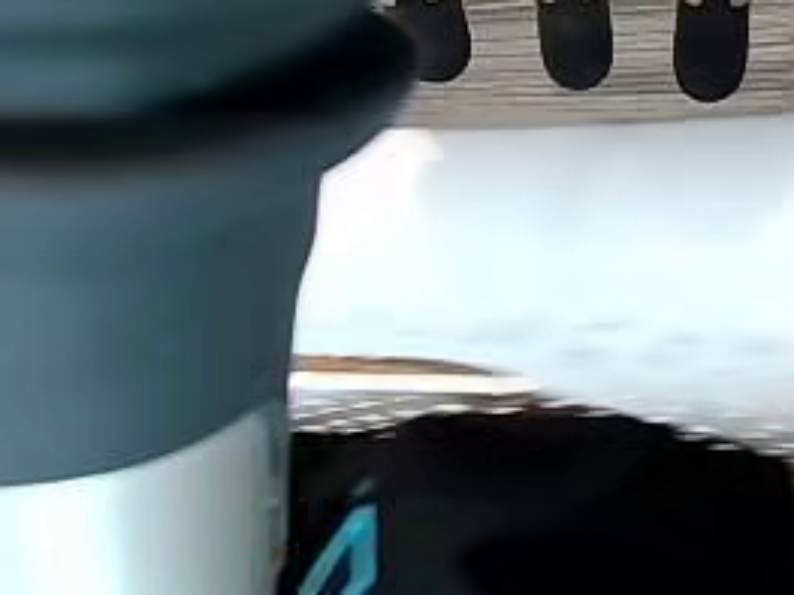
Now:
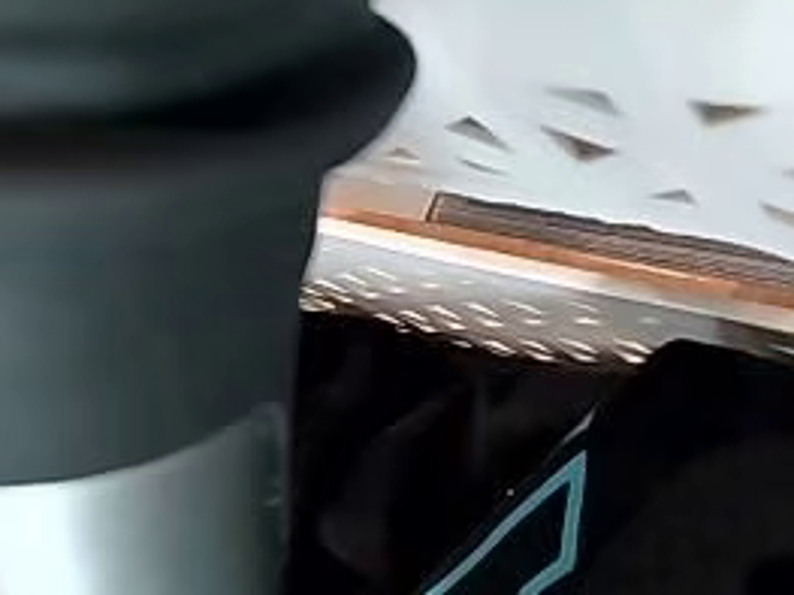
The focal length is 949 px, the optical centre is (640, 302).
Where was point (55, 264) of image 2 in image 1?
on the gripper
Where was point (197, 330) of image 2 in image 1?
on the gripper
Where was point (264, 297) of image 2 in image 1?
on the gripper
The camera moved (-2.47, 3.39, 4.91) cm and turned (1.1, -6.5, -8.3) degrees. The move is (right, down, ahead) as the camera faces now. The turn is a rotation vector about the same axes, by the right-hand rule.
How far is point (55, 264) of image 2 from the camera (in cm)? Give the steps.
Match in image 1: it moves with the camera, so can't triangulate
Depth ≈ 5.2 cm
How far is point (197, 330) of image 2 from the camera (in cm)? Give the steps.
Match in image 1: it moves with the camera, so can't triangulate
Depth ≈ 6.7 cm
